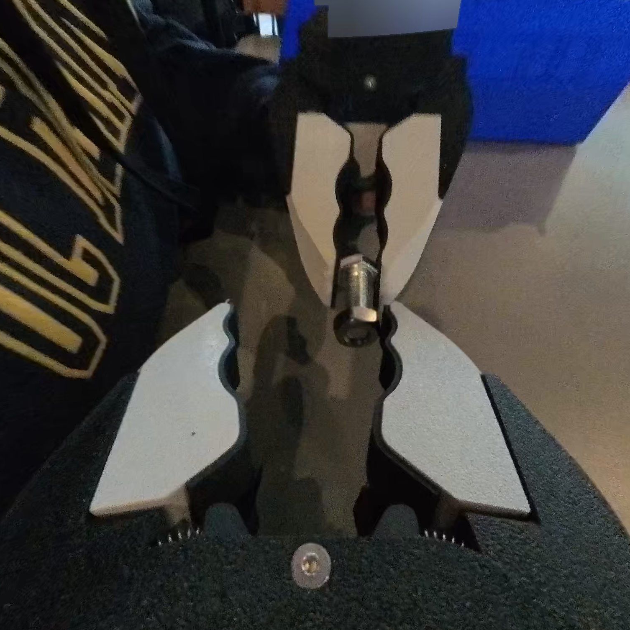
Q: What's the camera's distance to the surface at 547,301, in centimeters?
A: 21.7 centimeters from the camera.
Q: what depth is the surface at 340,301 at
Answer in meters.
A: Looks like 0.211 meters.
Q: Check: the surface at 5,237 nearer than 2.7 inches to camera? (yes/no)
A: No
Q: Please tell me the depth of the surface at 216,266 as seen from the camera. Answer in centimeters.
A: About 23.2 centimeters from the camera.
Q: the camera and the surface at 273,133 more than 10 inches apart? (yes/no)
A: No
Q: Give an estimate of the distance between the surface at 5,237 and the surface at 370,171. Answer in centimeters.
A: Around 16.6 centimeters, point to point.
